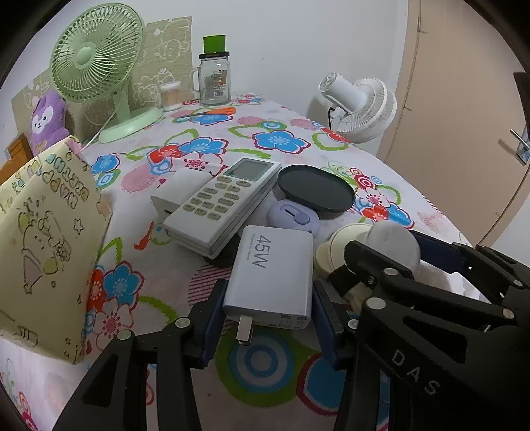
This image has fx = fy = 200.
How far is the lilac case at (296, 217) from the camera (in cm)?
16.3
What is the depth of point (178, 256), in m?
0.143
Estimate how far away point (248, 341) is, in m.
0.089
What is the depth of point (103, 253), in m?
0.138
